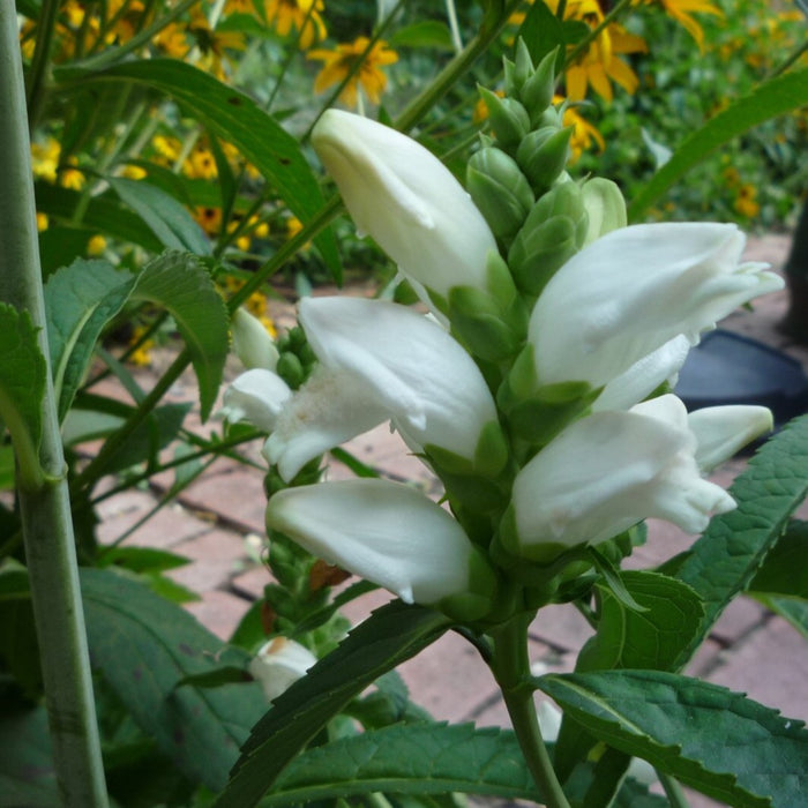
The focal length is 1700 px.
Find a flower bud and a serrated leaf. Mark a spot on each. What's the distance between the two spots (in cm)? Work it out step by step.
Flower bud: pixel (389, 541), depth ~ 23.5 cm
Serrated leaf: pixel (409, 765), depth ~ 30.3 cm
Gap in the image plane ~ 4.6 cm
Depth gap = 30.3 - 23.5 = 6.8 cm
Distance = sqrt(gap in the image plane**2 + depth gap**2) = sqrt(4.6**2 + 6.8**2) = 8.2 cm
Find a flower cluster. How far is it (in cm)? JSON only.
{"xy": [502, 366], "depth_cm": 24.0}
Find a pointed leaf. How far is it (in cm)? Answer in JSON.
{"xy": [237, 131], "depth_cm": 34.9}
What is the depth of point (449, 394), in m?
0.231
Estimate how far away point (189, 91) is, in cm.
34.7
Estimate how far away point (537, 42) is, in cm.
33.4
